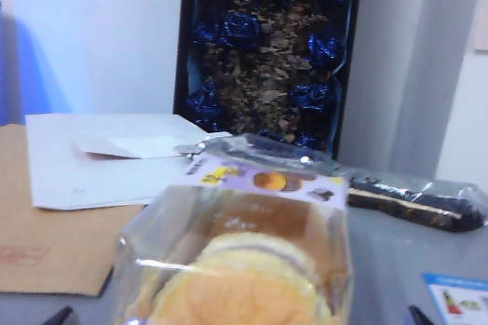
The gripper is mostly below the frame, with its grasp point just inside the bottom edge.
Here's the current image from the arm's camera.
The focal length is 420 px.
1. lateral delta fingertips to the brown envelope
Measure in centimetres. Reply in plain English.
It comes to 10.9 cm left.
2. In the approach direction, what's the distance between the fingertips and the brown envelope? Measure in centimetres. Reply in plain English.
The brown envelope: 8.3 cm.
